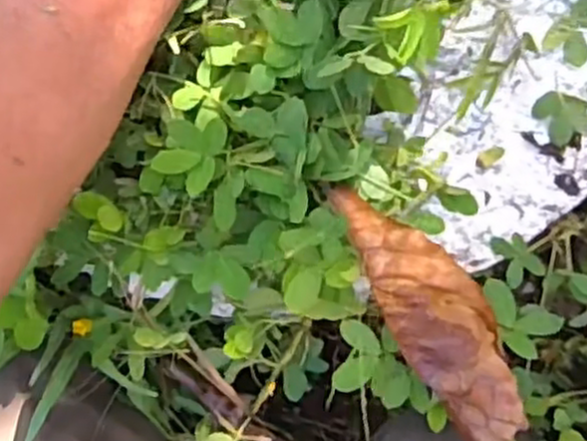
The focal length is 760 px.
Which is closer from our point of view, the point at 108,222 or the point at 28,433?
the point at 108,222

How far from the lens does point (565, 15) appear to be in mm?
377

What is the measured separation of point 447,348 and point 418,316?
0.071 ft

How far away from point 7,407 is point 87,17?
0.319m

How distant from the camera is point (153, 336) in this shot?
16.33 inches

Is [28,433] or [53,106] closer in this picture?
[53,106]

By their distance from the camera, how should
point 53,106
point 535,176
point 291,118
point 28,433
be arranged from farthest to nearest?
point 28,433 → point 535,176 → point 291,118 → point 53,106

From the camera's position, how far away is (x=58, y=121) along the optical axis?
29.9 cm

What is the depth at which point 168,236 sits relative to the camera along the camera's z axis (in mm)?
382

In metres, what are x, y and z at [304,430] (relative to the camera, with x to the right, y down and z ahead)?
(0.009, 0.179, 0.642)

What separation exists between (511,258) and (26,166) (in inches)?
10.04

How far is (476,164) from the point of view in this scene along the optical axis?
40.8cm

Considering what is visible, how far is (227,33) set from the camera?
0.357 m

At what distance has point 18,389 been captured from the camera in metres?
0.515

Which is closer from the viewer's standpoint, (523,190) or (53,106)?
(53,106)

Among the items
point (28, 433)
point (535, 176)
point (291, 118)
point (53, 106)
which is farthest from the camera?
point (28, 433)

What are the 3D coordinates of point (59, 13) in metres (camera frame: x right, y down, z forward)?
(-0.091, -0.080, 0.294)

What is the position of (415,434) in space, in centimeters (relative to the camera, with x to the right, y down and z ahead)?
(7.8, 13.9, 49.6)

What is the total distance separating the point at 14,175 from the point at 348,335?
0.189 meters

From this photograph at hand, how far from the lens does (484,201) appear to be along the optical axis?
41.3 centimetres

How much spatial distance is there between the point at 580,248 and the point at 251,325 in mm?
199

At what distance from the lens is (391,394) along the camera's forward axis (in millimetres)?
390

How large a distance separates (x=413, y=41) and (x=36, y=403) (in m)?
0.346
